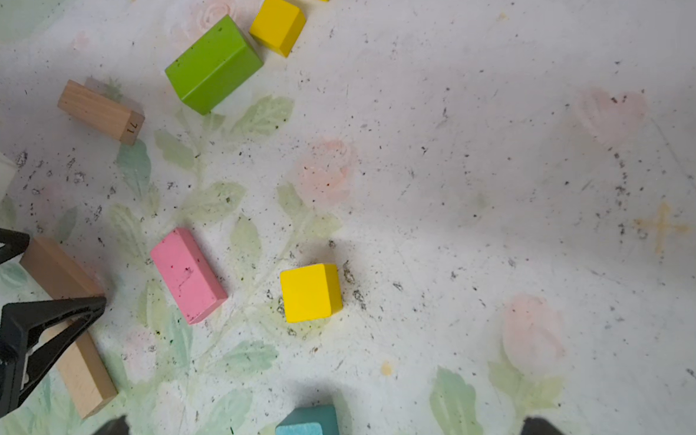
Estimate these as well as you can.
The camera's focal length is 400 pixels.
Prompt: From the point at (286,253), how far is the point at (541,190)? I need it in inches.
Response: 6.6 in

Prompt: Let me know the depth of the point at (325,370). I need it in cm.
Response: 26.2 cm

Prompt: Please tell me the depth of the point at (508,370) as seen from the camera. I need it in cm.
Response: 23.9 cm

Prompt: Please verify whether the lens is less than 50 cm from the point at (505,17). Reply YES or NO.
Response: YES

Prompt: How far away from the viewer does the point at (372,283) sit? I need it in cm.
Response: 26.1 cm

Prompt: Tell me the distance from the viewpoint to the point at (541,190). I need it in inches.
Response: 9.7 in

